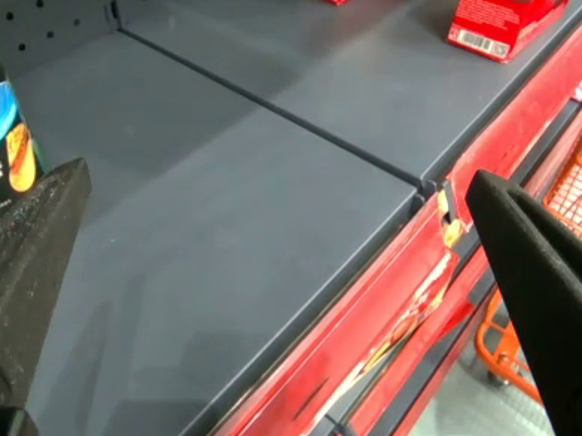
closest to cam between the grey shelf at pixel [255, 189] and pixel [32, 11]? The grey shelf at pixel [255, 189] is closer.
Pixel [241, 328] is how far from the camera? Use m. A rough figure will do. 0.24 m or so.
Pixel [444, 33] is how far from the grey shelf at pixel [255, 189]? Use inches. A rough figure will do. Roughly 9 in.
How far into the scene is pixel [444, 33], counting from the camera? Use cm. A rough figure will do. Its depth is about 42 cm.
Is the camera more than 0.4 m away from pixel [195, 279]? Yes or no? No.
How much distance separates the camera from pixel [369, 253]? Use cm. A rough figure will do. It's roughly 28 cm from the lens.
